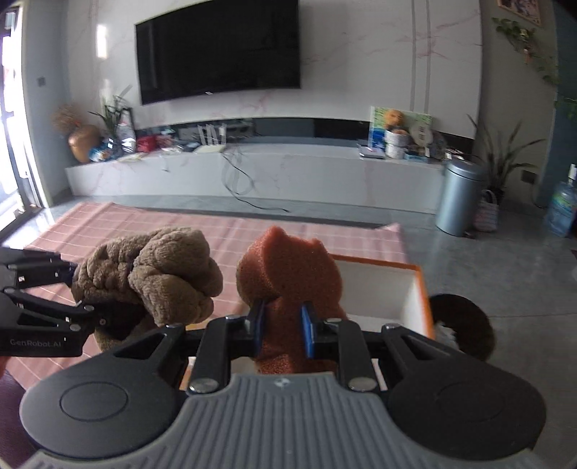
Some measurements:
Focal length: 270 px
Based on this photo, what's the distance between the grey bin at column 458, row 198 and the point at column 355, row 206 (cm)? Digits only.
63
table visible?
yes
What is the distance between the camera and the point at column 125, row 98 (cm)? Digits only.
169
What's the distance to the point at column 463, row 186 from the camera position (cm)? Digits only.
117
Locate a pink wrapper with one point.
not in this picture
